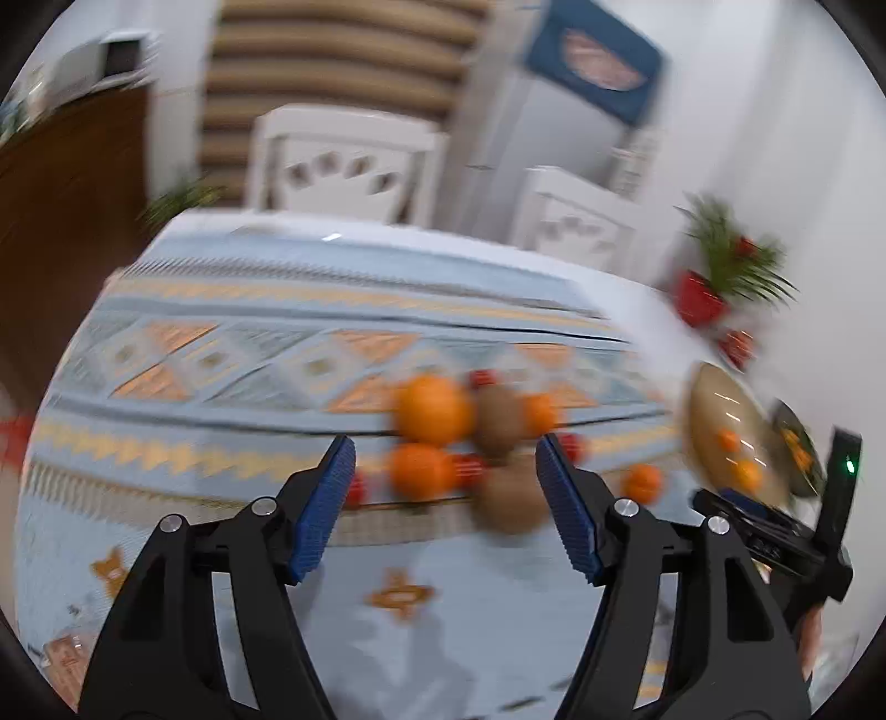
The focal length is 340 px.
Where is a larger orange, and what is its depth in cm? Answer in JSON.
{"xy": [432, 411], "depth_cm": 23.3}
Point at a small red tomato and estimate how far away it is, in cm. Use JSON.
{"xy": [358, 493], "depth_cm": 20.7}
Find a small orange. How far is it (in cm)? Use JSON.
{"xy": [422, 471], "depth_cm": 20.9}
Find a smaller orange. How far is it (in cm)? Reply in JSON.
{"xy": [644, 483], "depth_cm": 26.0}
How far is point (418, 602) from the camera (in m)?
0.178
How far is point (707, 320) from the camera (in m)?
0.681
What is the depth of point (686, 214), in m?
0.630
